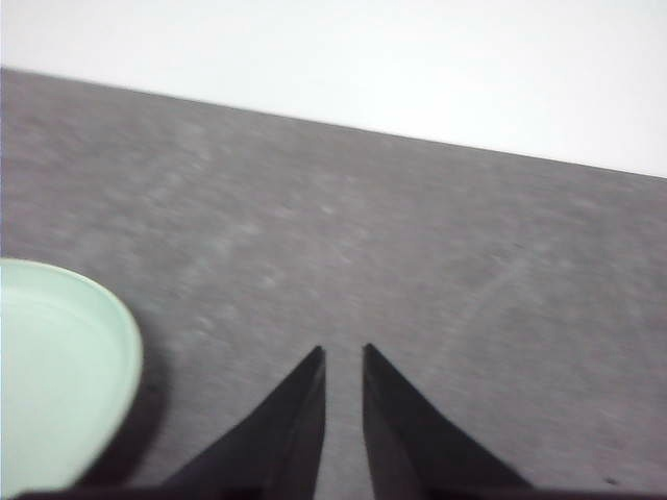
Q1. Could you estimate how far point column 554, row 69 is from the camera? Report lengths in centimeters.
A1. 60.6 centimeters

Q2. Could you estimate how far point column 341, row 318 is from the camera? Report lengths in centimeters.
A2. 32.7 centimeters

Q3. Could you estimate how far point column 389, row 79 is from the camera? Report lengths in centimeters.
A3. 64.2 centimeters

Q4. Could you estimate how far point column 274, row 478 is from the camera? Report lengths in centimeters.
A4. 6.9 centimeters

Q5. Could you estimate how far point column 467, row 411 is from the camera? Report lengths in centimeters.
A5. 27.2 centimeters

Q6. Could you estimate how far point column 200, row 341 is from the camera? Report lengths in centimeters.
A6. 29.1 centimeters

